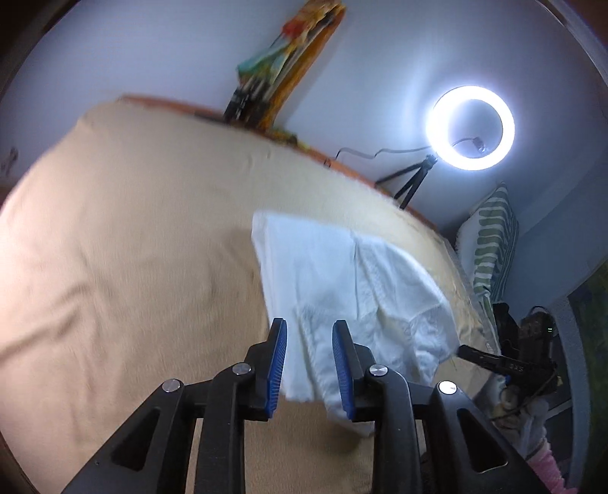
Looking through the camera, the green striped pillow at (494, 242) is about 30 inches away.
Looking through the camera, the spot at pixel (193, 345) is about 6 inches away.
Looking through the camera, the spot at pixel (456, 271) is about 27 inches away.
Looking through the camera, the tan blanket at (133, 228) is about 7 inches away.
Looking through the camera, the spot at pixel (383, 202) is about 23 inches away.
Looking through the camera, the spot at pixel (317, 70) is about 15 inches away.
